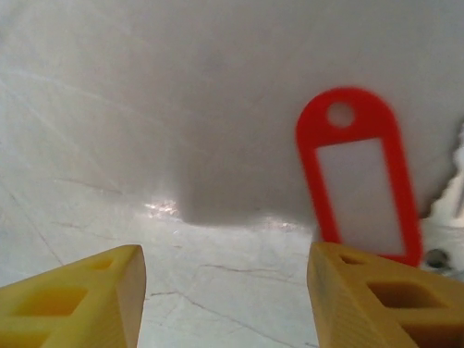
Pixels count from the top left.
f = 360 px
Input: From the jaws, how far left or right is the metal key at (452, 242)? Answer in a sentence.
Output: Seen from the wrist camera, the metal key at (452, 242) is offset from the fingertips by 52 mm right.
